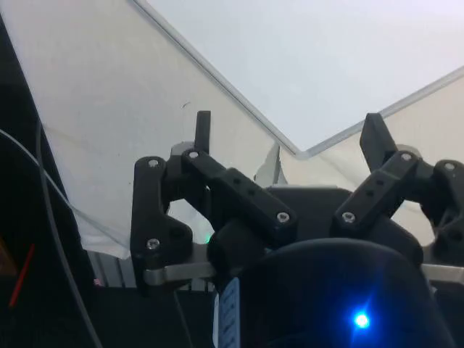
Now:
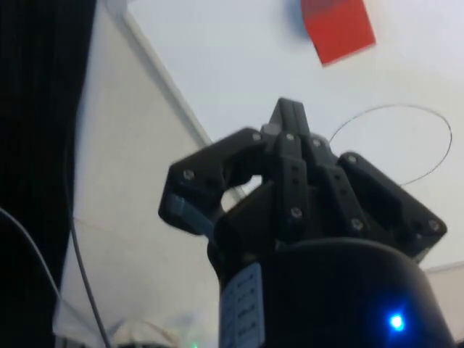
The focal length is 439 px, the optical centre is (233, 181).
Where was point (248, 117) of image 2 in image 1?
out of view
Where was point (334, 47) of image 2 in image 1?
out of view
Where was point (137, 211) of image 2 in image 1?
[86, 83]
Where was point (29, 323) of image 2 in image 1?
[70, 251]
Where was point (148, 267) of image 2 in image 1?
[129, 153]
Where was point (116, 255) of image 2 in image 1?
[94, 144]
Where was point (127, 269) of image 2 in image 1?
[112, 160]
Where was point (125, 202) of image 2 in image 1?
[70, 74]
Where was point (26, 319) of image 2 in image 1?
[68, 248]
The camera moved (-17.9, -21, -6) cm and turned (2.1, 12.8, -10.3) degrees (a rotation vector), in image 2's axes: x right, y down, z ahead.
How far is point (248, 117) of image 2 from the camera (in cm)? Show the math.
Match in image 1: out of view, so can't triangulate
Depth ≈ 50.8 cm
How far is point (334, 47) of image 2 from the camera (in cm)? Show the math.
Match in image 1: out of view, so can't triangulate
Depth ≈ 38.2 cm
